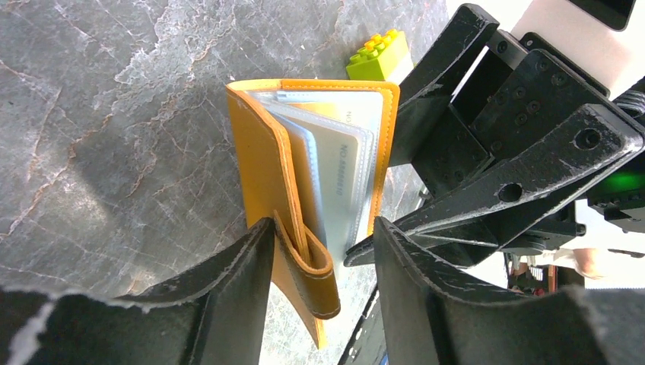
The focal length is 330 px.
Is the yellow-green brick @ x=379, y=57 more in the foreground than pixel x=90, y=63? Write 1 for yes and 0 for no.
0
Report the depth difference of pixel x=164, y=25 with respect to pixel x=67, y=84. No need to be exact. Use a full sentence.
The depth of pixel x=164, y=25 exceeds that of pixel x=67, y=84 by 0.03 m.
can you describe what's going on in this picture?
a close-up view from a gripper shows an open orange wallet with cards in clear sleeves, right by the dark fingers at the bottom. a black mechanical gripper comes in from the right, and a small toy brick sits on the grey, cracked stone-like surface behind.
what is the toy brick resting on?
the toy brick is on the grey, stone-patterned surface.
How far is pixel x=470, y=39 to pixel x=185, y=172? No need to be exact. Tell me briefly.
Going straight from pixel x=470, y=39 to pixel x=185, y=172 covers 0.15 m.
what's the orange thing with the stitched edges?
a wallet or card holder
